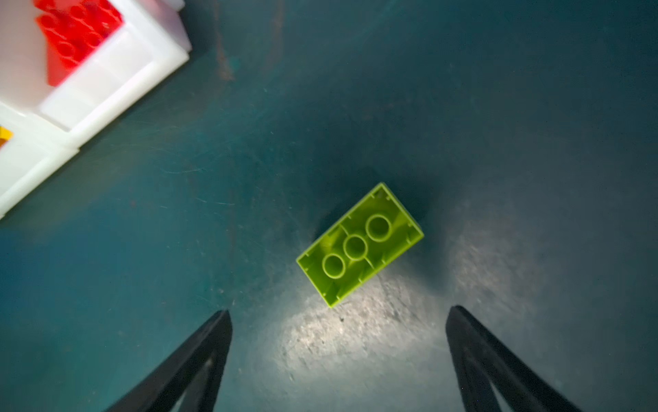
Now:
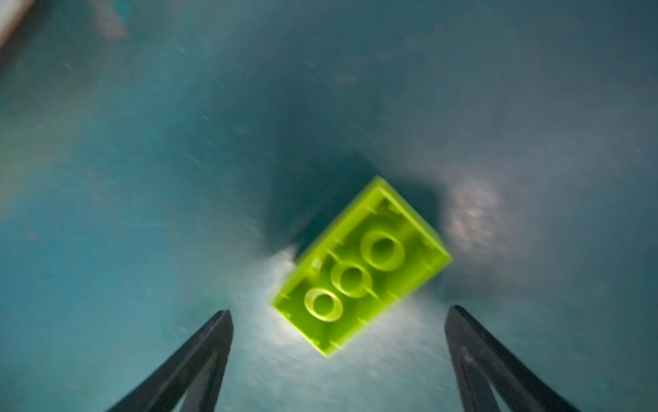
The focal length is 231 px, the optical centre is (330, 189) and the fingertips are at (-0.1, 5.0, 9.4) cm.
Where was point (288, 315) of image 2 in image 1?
[308, 270]
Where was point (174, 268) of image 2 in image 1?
[226, 238]
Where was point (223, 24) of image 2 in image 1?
[294, 78]
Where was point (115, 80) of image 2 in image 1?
[219, 104]
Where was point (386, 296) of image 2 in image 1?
[378, 262]
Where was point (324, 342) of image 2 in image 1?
[330, 295]
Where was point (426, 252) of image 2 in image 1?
[409, 231]
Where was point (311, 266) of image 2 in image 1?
[329, 237]
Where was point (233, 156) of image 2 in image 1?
[285, 159]
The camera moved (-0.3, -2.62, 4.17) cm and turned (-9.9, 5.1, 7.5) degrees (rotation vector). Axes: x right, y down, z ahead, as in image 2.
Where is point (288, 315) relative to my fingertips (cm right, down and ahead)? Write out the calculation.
Same point in image 1: (308, 270)
Lens distortion: small
Without the rotation = (308, 270) rotated by (9.9, -5.1, -7.5) degrees = (296, 231)
Shift in y = 231 - 315 = -84 px
Pixels from centre = 231 - 189 = 42 px
Depth = (focal length * move down - pixels from centre * move ahead) / shift = (231 * (-2.62) - 42 * 4.17) / (-84) = (-605.22 - 175.14) / (-84) = -780.36 / (-84) = 9.3 cm
Right of the camera: about -1.7 cm
Down from the camera: about 4.7 cm
Offset = (right, down, depth) - fingertips = (-1.7, 4.7, 9.3) - (-0.1, 5.0, 9.4) = (-1.6, -0.3, -0.1) cm
If I closed now, would that point be between the fingertips? yes
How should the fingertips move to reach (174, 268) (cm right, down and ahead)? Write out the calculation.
Same point in image 1: (226, 238)
Lens distortion: small
Without the rotation = (226, 238) rotated by (9.9, -5.1, -7.5) degrees = (208, 213)
Shift in y = 213 - 268 = -55 px
Pixels from centre = 213 - 189 = 24 px
Depth = (focal length * move down - pixels from centre * move ahead) / shift = (231 * (-2.62) - 24 * 4.17) / (-55) = (-605.22 - 100.08) / (-55) = -705.3 / (-55) = 12.8 cm
Right of the camera: about -8.6 cm
Down from the camera: about 4.1 cm
Offset = (right, down, depth) - fingertips = (-8.6, 4.1, 12.8) - (-0.1, 5.0, 9.4) = (-8.5, -0.9, 3.4) cm
If I closed now, would that point be between the fingertips? no
